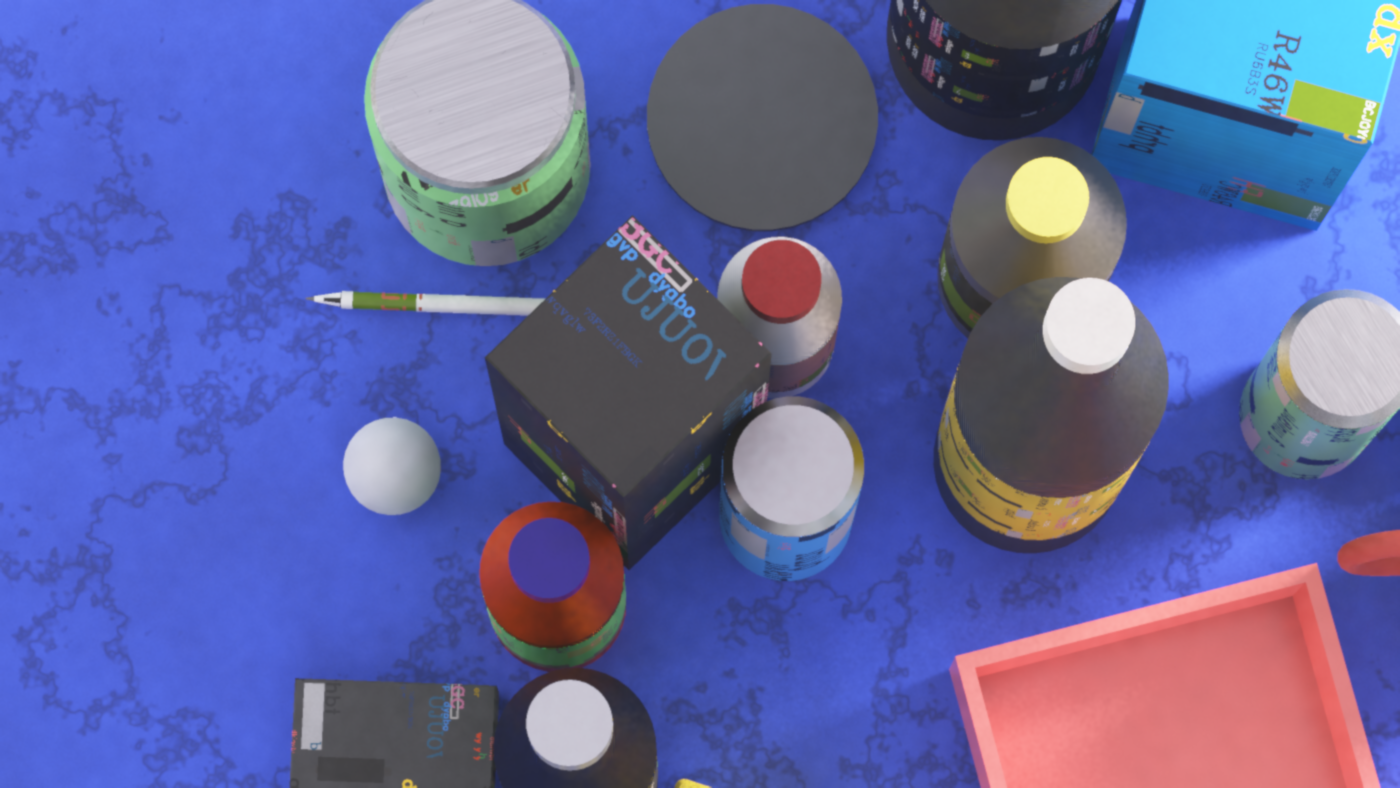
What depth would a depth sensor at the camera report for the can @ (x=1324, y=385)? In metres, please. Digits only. 1.82
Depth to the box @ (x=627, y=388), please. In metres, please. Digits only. 1.75
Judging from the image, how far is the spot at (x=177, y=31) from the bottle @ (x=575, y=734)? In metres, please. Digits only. 0.42
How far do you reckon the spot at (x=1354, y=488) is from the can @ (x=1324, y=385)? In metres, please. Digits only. 0.14
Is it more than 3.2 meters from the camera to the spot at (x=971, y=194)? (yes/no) No.
